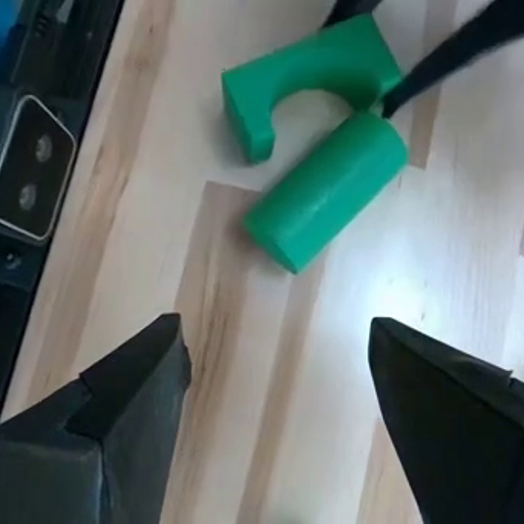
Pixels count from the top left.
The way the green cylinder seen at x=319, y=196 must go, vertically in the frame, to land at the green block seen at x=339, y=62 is up.
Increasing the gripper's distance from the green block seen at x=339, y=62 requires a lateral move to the left.
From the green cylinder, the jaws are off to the left as seen in the photo.
